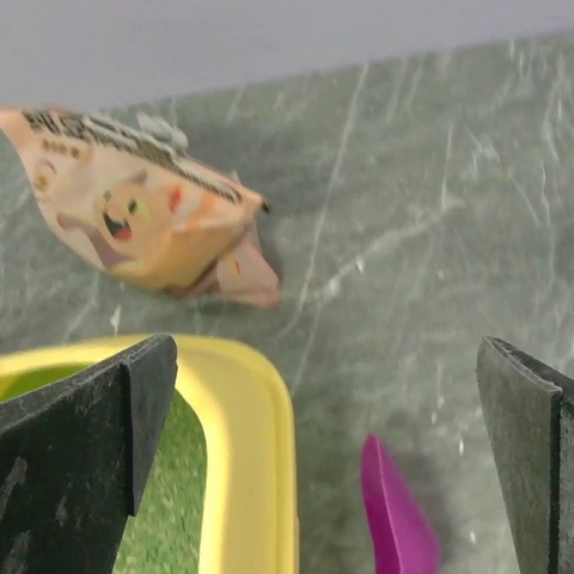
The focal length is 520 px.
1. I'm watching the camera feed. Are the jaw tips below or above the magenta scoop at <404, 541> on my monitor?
above
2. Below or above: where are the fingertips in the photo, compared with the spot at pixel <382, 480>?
above
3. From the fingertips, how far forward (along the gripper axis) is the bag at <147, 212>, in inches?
10.6
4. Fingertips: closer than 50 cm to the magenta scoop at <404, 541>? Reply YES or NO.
YES
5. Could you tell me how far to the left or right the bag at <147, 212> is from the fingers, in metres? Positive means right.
-0.174
